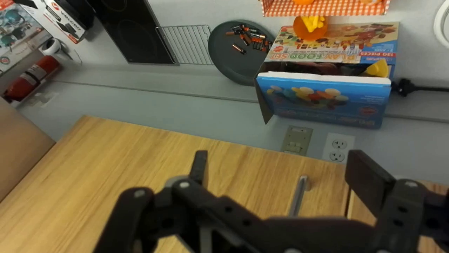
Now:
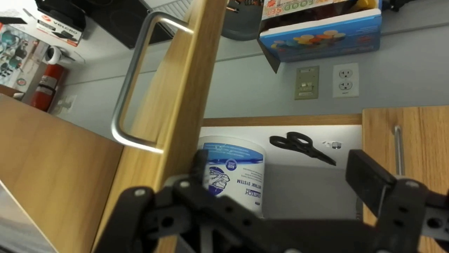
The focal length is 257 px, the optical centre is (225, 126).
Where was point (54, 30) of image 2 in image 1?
[59, 20]
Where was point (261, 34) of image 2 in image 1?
[259, 74]
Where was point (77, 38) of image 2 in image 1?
[79, 35]
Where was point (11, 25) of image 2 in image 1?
[21, 6]
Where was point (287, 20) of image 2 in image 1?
[290, 69]
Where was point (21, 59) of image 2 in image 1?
[16, 40]
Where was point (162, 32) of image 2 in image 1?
[165, 55]
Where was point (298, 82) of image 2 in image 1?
[286, 139]
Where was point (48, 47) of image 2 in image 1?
[50, 38]
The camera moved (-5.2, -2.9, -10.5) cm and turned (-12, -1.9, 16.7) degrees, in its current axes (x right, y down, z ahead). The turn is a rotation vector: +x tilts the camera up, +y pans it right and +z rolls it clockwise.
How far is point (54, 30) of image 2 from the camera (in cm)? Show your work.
Same point in image 1: (59, 20)
Lens distortion: small
With the camera's turn undone = (59, 20) rotated by (12, 1.9, -16.7) degrees = (23, 12)
Parallax in x = 23 - 54 = -31 px
Pixels from centre = 23 - 225 = -202 px
Depth = (focal length * move right - pixels from centre * move ahead) / parallax = (257 * (-5.2) - (-202) * (-10.5)) / (-31) = (-1336.4 - 2121) / (-31) = -3457.4 / (-31) = 111.5 cm
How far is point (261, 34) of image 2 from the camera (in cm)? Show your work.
Same point in image 1: (259, 74)
Lens distortion: small
With the camera's turn undone = (259, 74) rotated by (12, 1.9, -16.7) degrees = (245, 5)
Parallax in y = 5 - 34 = -29 px
Pixels from centre = 5 - 126 = -121 px
Depth = (focal length * move down - pixels from centre * move ahead) / parallax = (257 * (-2.9) - (-121) * (-10.5)) / (-29) = (-745.3 - 1270.5) / (-29) = -2015.8 / (-29) = 69.5 cm
